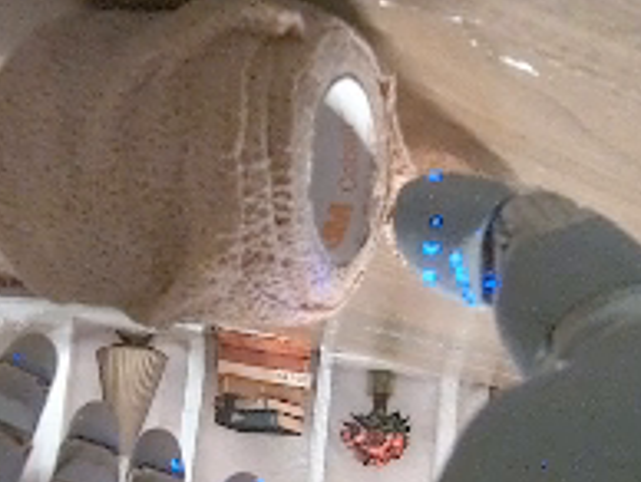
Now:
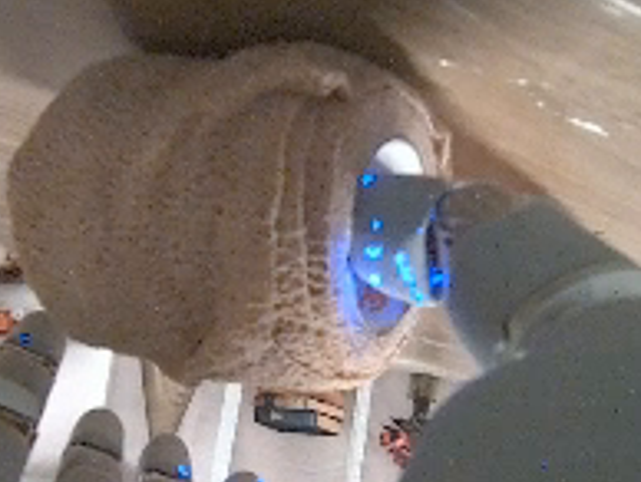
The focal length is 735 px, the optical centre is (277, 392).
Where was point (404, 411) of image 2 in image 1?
[363, 406]
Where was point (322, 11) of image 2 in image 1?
out of view
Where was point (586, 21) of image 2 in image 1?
out of view
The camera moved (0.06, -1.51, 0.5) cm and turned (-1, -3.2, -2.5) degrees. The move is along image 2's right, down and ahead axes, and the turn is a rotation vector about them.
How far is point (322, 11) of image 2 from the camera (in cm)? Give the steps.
Same point in image 1: out of view, so can't triangulate
Estimated depth ≈ 12.5 cm
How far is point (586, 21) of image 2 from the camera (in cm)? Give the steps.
Same point in image 1: out of view, so can't triangulate
Estimated depth ≈ 11.1 cm
